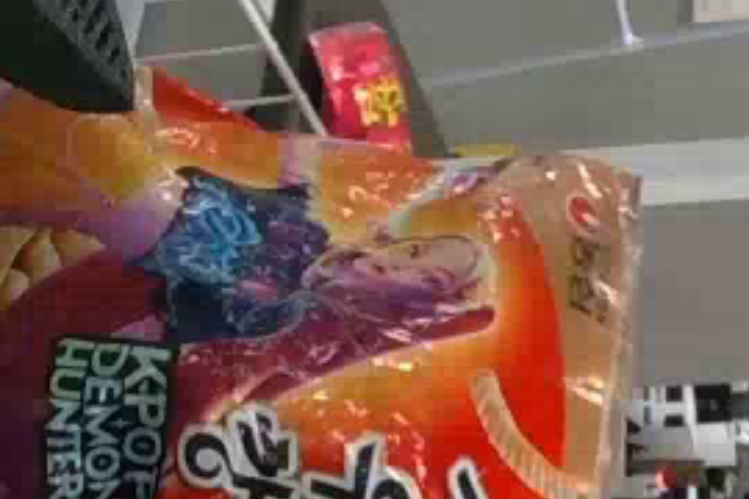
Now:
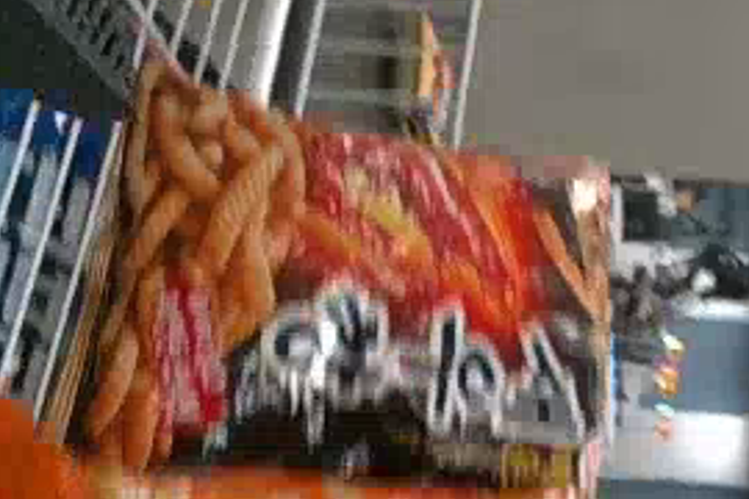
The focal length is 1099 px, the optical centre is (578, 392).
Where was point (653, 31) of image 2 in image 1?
[681, 233]
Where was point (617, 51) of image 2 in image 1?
[646, 257]
